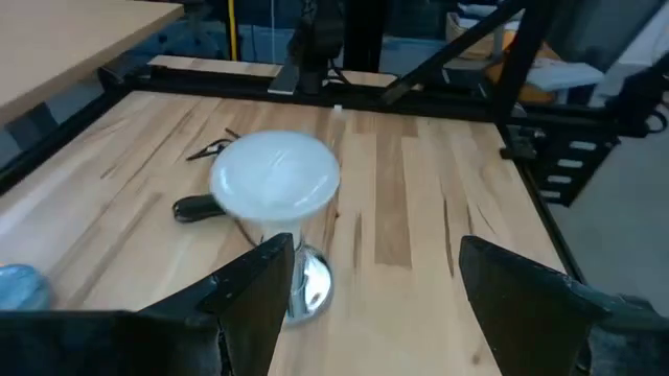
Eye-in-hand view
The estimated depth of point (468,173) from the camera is 0.528 m.
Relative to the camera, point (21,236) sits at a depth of 0.386 m.
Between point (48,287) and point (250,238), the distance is 0.196 m.
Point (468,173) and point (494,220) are 0.098 m apart.
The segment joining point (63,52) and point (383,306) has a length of 0.765 m.
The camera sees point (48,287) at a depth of 0.320 m.
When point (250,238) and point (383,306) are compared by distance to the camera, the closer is point (383,306).
